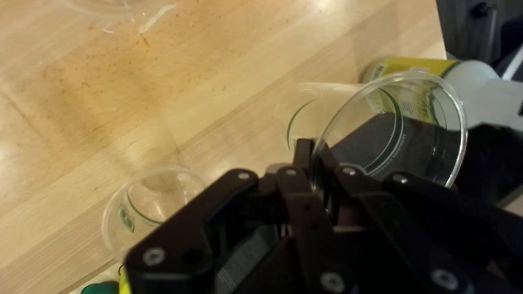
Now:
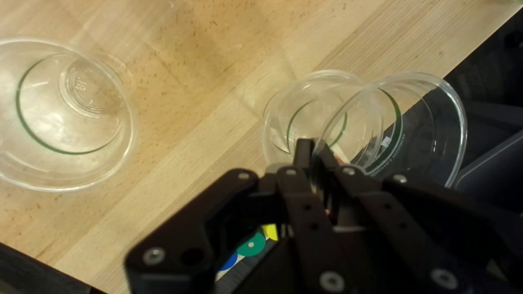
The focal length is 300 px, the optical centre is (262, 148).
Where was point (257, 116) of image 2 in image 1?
[129, 176]
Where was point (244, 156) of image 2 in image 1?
[109, 215]
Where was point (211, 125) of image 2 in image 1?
[73, 181]
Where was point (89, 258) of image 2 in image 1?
out of view
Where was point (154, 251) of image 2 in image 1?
on the gripper
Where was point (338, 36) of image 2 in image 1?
[217, 113]
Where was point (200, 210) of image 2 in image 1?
on the gripper
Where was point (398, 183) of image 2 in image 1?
on the gripper
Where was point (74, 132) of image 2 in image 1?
out of view
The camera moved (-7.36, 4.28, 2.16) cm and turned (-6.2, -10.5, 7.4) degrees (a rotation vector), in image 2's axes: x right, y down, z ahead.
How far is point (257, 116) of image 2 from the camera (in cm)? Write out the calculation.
Same point in image 1: (129, 176)
Lens distortion: small
With the camera's turn undone = (129, 176) rotated by (6.2, 10.5, -7.4) degrees = (193, 155)
Shift in x = 193 - 257 = -64 px
Pixels from centre = 193 - 262 = -69 px
Depth = (focal length * move right - pixels from centre * move ahead) / shift = (300 * (-7.36) - (-69) * 2.16) / (-64) = (-2208 - (-149.04)) / (-64) = -2058.96 / (-64) = 32.2 cm
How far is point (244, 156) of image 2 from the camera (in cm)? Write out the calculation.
Same point in image 1: (109, 215)
Lens distortion: small
With the camera's turn undone = (109, 215) rotated by (6.2, 10.5, -7.4) degrees = (182, 192)
Shift in x = 182 - 244 = -62 px
Pixels from centre = 182 - 262 = -80 px
Depth = (focal length * move right - pixels from centre * move ahead) / shift = (300 * (-7.36) - (-80) * 2.16) / (-62) = (-2208 - (-172.8)) / (-62) = -2035.2 / (-62) = 32.8 cm
